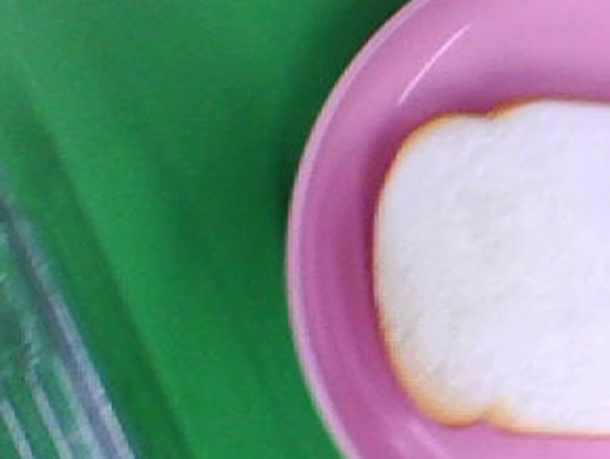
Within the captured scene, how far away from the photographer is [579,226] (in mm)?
305

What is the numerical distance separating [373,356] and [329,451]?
3.8 cm

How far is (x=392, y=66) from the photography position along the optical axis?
1.000 ft

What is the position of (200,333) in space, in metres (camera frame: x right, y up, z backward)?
(-0.033, -0.033, -0.330)

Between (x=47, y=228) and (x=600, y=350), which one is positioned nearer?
(x=600, y=350)

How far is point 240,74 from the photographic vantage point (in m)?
0.33

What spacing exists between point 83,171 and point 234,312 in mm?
65

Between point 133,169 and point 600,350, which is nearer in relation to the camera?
point 600,350

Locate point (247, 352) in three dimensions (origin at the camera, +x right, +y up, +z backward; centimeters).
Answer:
(-1.8, -3.9, -33.0)

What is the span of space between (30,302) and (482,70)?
0.517ft

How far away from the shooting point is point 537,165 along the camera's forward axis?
305 millimetres

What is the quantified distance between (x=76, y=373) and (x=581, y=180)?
0.546ft

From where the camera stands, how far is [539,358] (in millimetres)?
305

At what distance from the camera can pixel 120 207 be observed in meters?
0.33

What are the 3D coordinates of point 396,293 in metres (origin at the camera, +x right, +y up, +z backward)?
(0.027, -0.019, -0.306)

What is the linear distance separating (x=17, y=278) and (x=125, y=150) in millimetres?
52

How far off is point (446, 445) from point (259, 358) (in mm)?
64

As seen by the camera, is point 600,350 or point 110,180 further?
point 110,180

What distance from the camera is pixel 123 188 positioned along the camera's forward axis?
1.081 feet

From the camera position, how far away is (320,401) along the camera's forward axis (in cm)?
29.8

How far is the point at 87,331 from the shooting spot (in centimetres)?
32.9
